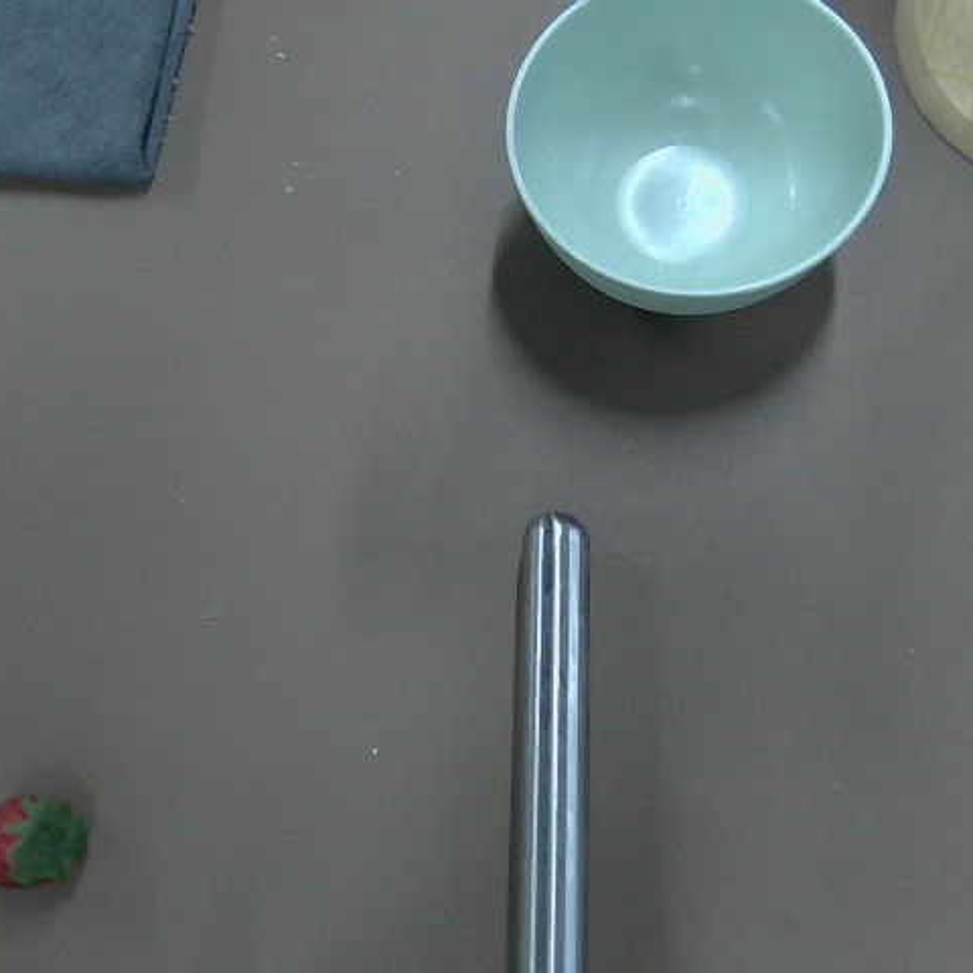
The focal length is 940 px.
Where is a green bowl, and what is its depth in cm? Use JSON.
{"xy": [698, 142], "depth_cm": 37.9}
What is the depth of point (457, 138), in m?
0.40
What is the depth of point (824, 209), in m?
0.34
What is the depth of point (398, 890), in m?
0.32
